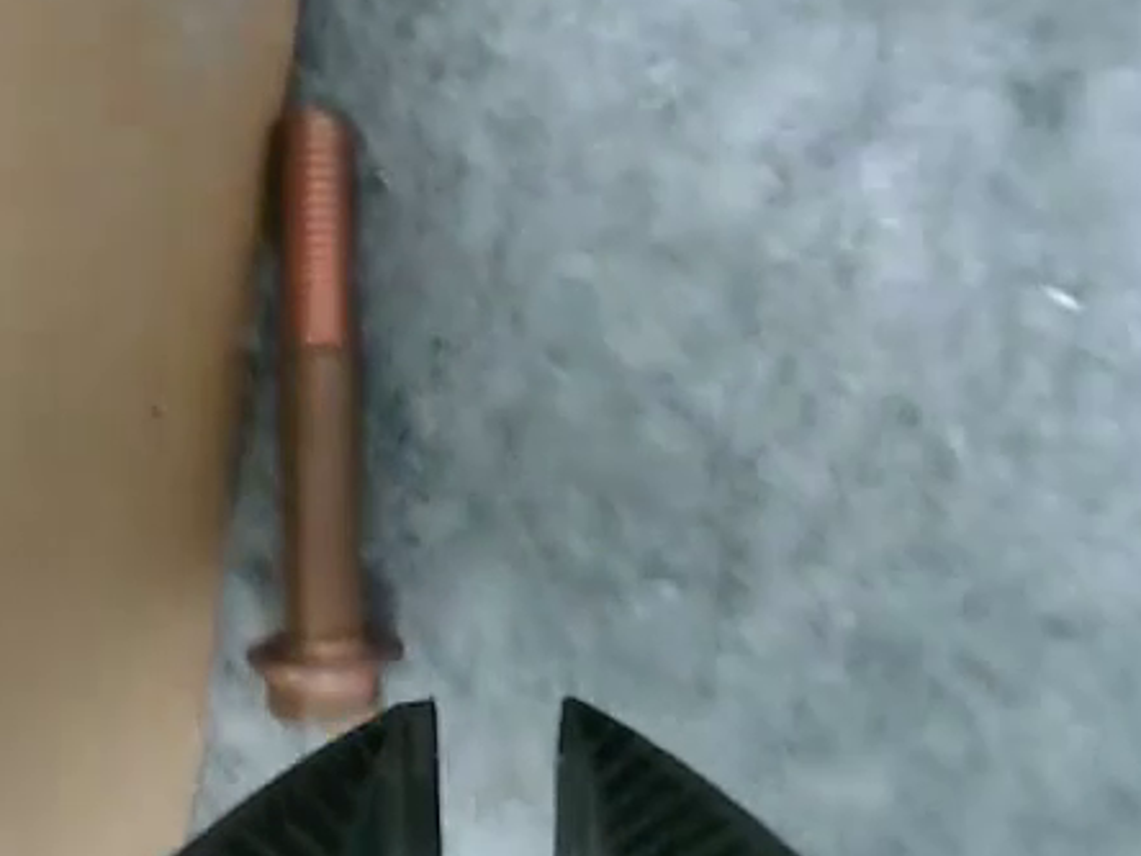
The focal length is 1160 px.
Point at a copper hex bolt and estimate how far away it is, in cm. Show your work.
Pixel: (319, 664)
Edges: (321, 720), (354, 150)
Apparent span = sqrt((354 - 321)^2 + (720 - 150)^2) = 571 px
True span ≈ 7.1 cm
Distance = focal length * true span / apparent span = 1160 * 7.1 / 571 = 14.4 cm
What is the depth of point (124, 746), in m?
0.15
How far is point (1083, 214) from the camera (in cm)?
12.9
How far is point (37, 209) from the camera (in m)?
0.10
